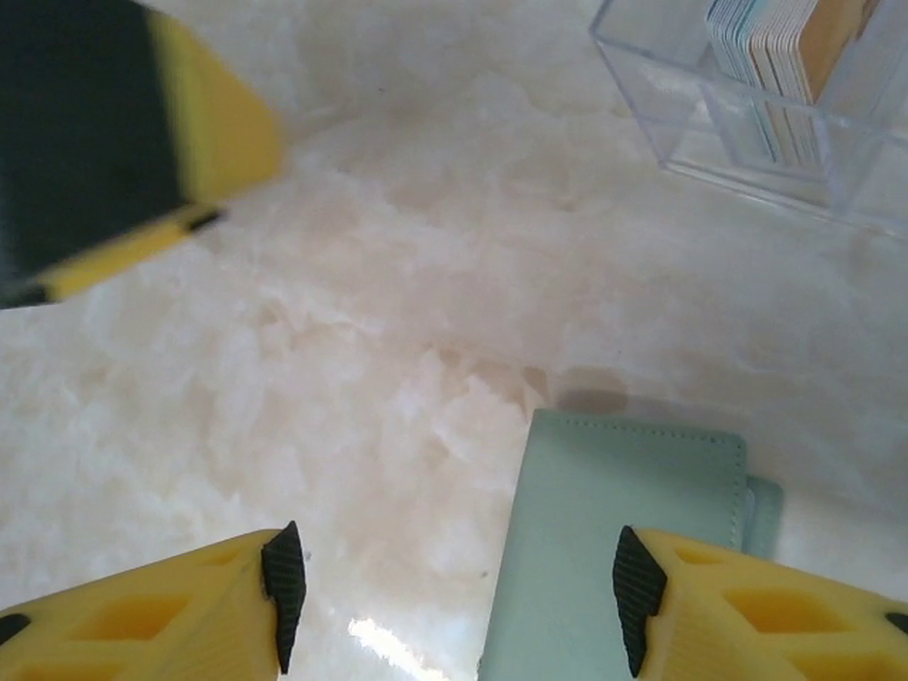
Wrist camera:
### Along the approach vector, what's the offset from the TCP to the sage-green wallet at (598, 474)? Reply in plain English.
Projected onto the approach axis, the distance from the fingertips to the sage-green wallet at (598, 474) comes to 8.1 cm.

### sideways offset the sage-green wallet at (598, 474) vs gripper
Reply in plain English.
For the fingers to line up with the sage-green wallet at (598, 474), the hand should shift 4.8 cm to the right.

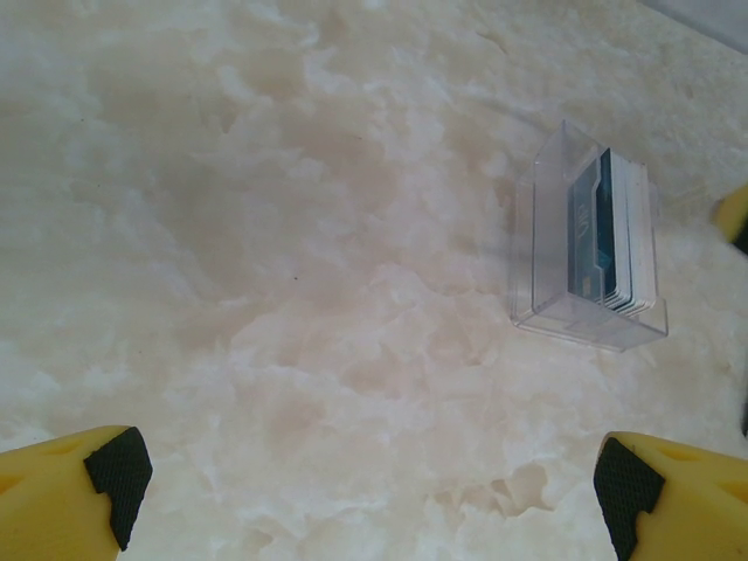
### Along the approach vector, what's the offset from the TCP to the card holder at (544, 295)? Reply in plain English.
Projected onto the approach axis, the distance from the fingertips to the card holder at (544, 295) comes to 17.2 cm.

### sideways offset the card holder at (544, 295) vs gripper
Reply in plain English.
For the fingers to line up with the card holder at (544, 295), the hand should shift 10.3 cm to the right.

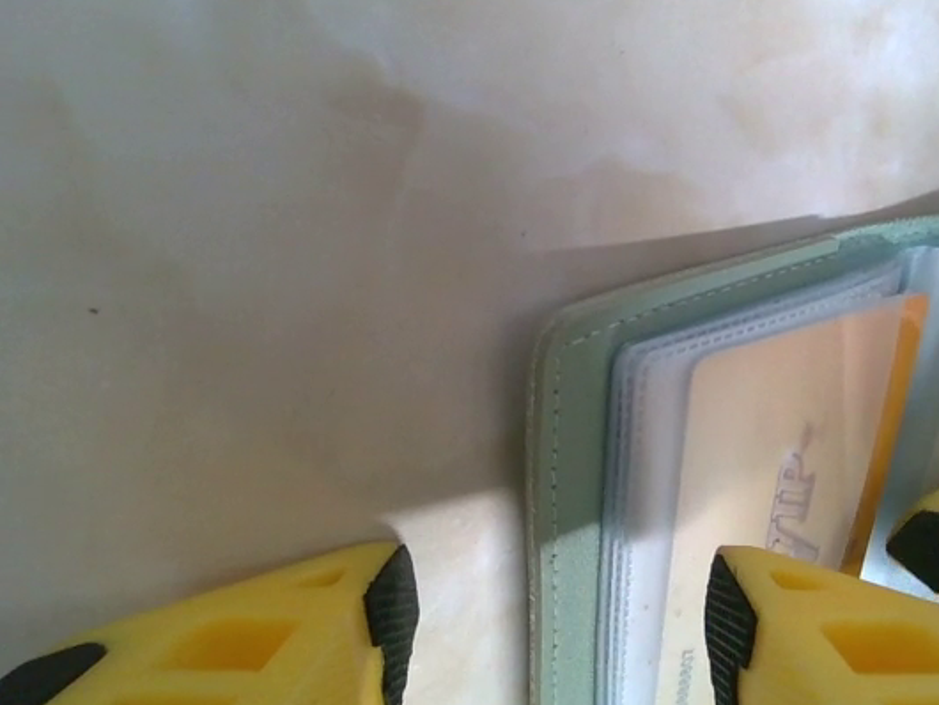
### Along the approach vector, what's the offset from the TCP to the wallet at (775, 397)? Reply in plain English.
Projected onto the approach axis, the distance from the fingertips to the wallet at (775, 397) comes to 2.6 cm.

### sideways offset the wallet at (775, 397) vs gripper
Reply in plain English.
For the fingers to line up with the wallet at (775, 397), the hand should shift 3.4 cm to the right.

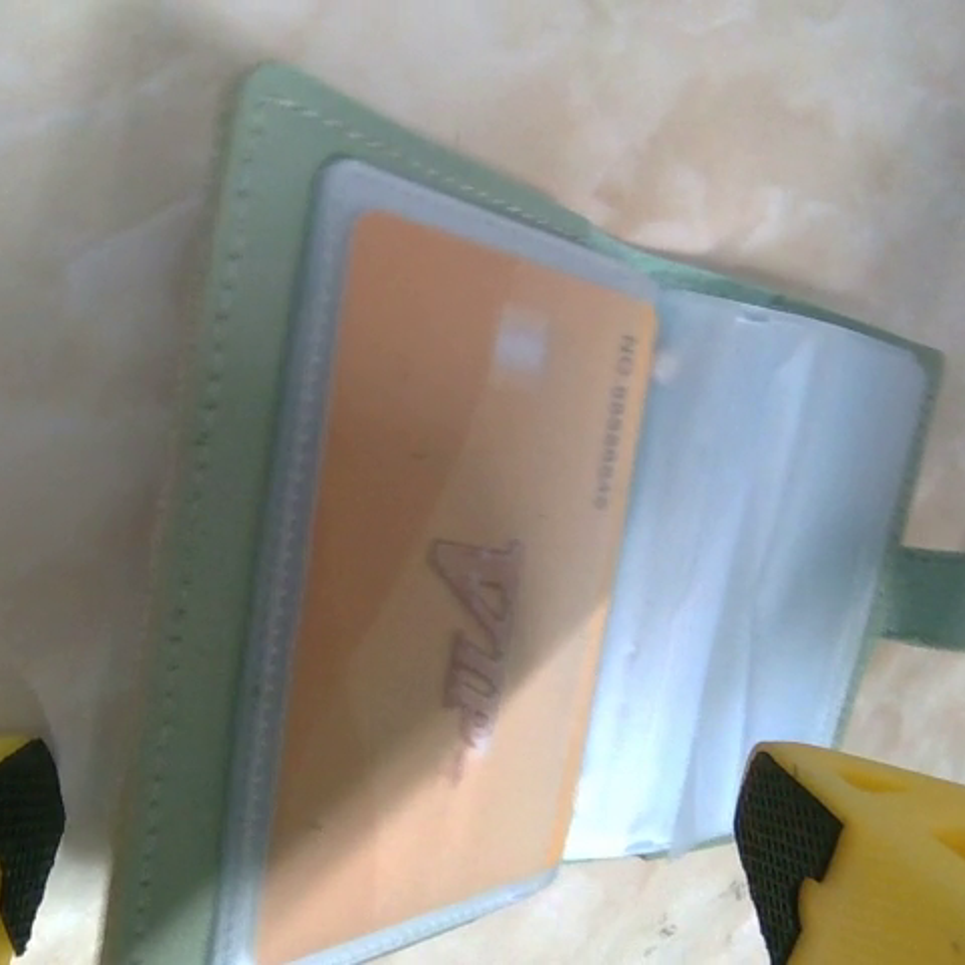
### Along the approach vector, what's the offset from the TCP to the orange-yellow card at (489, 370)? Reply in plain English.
Projected onto the approach axis, the distance from the fingertips to the orange-yellow card at (489, 370) comes to 2.2 cm.

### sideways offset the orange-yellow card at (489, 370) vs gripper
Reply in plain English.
For the fingers to line up with the orange-yellow card at (489, 370), the hand should shift 1.1 cm to the right.

